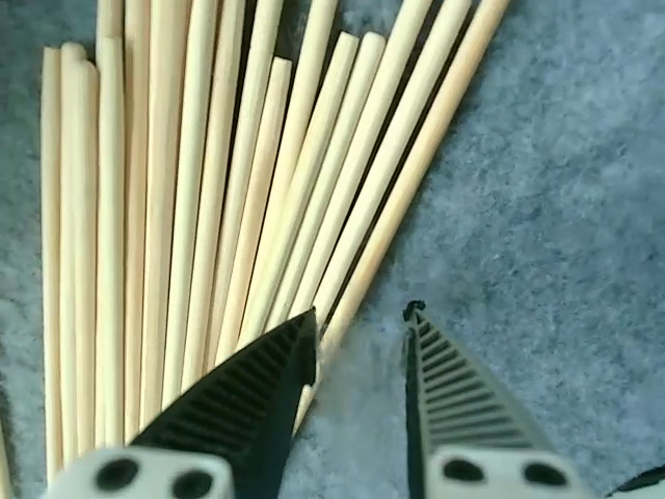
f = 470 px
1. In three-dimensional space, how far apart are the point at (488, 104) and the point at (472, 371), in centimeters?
About 6.4 centimeters
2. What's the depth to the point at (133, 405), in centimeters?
About 15.7 centimeters
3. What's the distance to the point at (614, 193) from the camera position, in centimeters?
About 12.1 centimeters
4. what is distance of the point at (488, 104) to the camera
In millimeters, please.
About 115 millimeters
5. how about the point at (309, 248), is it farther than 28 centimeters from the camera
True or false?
False
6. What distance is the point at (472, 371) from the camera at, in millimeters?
About 102 millimeters
